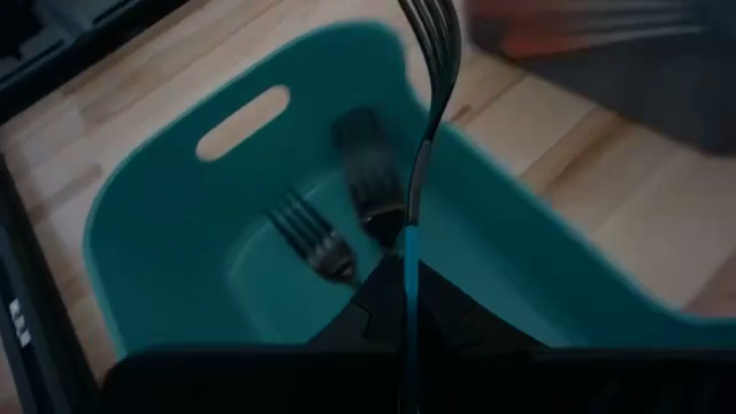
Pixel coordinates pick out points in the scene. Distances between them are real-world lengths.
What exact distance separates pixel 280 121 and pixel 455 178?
0.285ft

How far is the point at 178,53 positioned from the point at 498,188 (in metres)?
0.251

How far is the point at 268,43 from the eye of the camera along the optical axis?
264 mm

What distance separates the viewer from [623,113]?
20.6 centimetres

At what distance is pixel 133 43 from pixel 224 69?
0.088 meters

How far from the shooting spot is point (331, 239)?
18.7 centimetres

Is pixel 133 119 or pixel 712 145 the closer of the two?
pixel 712 145

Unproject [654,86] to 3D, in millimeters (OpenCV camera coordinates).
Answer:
(162, -71, 210)

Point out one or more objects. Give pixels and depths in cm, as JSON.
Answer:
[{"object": "grey tray", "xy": [622, 69], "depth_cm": 21.7}]

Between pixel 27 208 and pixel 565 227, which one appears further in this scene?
pixel 27 208

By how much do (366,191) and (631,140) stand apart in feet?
0.486

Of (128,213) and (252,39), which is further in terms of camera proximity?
(252,39)

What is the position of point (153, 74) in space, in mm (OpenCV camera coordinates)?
(-156, -99, 266)

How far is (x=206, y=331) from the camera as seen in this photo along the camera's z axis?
158 millimetres

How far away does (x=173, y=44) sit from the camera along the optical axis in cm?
27.7

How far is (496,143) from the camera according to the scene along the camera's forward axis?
0.209m

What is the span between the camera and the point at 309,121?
18.2 cm

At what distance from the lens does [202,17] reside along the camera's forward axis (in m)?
0.285
